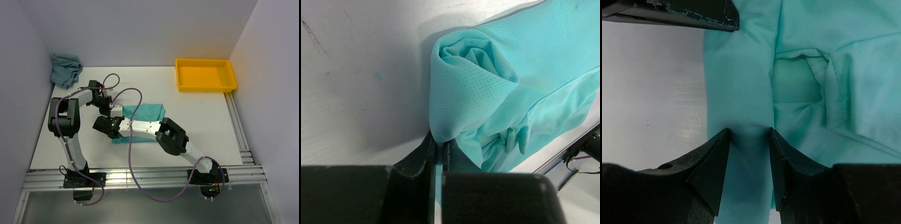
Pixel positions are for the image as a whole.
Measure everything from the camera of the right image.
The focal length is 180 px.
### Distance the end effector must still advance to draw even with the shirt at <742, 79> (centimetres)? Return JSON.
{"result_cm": 2.9}

